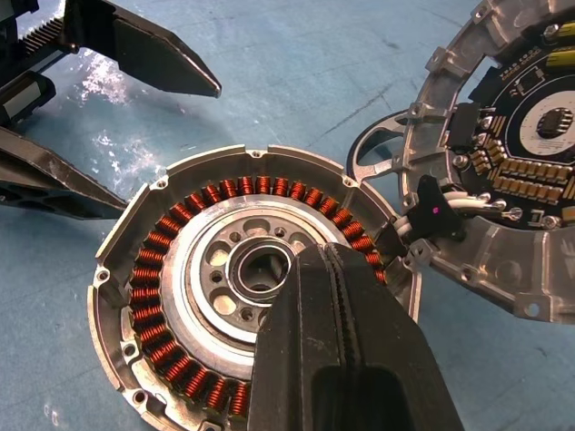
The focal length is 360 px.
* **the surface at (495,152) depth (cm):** 9.7
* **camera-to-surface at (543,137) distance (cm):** 8.8
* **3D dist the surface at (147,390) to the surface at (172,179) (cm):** 6.5
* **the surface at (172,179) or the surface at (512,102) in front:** surface at (512,102)
